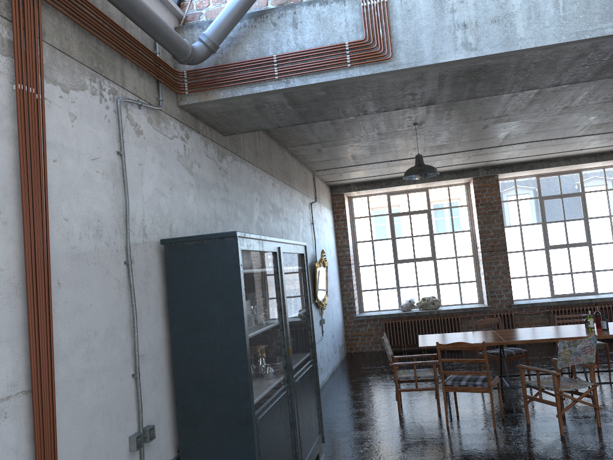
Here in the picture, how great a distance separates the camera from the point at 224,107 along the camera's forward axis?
452 cm

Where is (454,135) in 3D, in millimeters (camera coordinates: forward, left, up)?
(8419, -2340, 1505)

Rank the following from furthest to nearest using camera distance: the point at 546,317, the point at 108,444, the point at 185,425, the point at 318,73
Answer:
the point at 546,317
the point at 318,73
the point at 185,425
the point at 108,444

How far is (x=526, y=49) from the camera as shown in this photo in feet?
12.6

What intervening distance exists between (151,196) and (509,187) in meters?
10.6

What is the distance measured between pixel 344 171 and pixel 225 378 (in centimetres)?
757

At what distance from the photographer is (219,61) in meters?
4.31

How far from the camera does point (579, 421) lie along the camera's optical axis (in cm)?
600

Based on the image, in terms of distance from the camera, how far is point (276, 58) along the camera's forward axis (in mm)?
4188

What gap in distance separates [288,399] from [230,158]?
249 centimetres

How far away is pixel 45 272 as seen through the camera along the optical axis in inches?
100

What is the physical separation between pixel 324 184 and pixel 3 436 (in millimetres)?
9694

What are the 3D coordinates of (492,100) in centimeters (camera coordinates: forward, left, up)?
(673, -236, 164)

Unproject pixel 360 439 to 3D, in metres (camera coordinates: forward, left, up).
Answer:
(6.07, -0.62, -2.40)

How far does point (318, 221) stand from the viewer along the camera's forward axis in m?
10.4

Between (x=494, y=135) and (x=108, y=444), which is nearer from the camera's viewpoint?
(x=108, y=444)

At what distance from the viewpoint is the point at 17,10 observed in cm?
255

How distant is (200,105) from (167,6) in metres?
0.82

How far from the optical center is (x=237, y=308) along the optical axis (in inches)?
142

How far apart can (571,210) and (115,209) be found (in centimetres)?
1151

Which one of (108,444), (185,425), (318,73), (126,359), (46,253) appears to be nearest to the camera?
(46,253)

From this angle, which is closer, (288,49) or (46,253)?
(46,253)

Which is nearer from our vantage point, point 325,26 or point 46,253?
point 46,253
